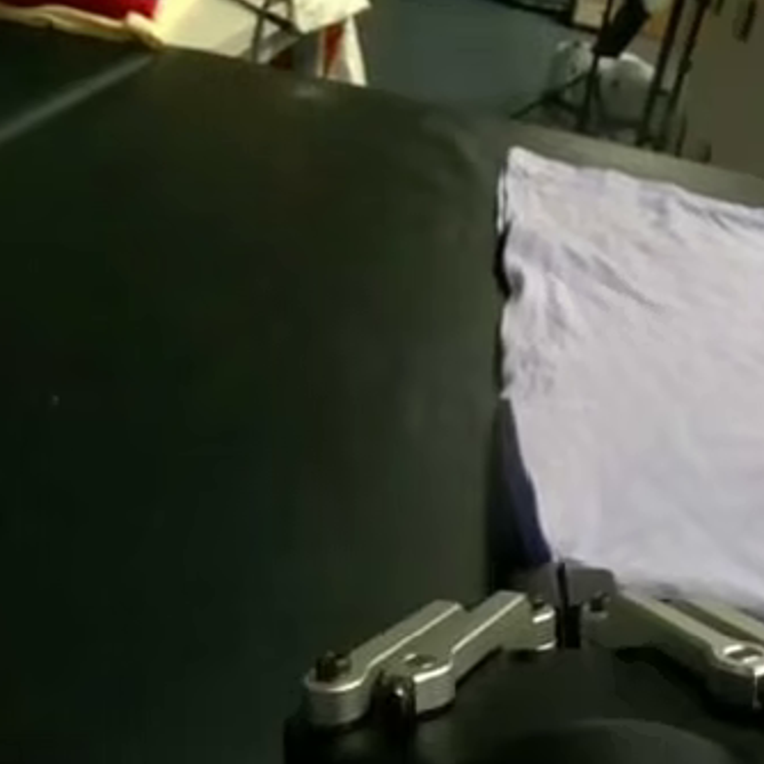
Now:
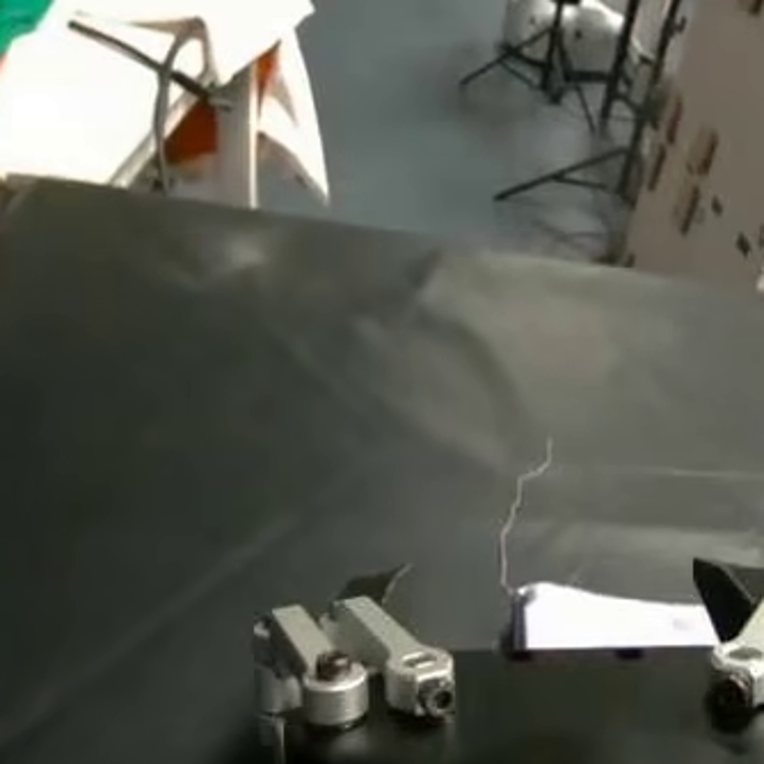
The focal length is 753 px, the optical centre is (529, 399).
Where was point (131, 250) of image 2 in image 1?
[240, 81]
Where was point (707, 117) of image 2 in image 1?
[704, 131]
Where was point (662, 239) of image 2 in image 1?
hidden
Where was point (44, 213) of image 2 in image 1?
[189, 61]
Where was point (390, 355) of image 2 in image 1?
[392, 139]
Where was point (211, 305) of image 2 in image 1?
[287, 107]
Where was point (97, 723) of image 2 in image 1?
[225, 217]
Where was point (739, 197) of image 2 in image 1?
hidden
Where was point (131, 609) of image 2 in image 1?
[241, 192]
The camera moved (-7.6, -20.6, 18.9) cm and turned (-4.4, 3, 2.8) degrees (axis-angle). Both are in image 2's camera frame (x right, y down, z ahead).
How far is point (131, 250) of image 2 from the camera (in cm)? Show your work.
In image 1: (240, 81)
Lens distortion: small
Without the rotation = (240, 81) rotated by (4.4, -3, -2.8) degrees = (164, 19)
Parallax in y = 19 − 250 = -231 px
Pixels from centre = 19 − 399 = -380 px
Depth = (focal length × move down − pixels from centre × move ahead) ÷ parallax = (753 × (-20.6) − (-380) × 18.9) ÷ (-231) = (-15511.8 − (-7182)) ÷ (-231) = -8329.8 ÷ (-231) = 36.1 cm
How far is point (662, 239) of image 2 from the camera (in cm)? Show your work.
In image 1: hidden, so can't triangulate
Estimated depth ≈ 172.8 cm
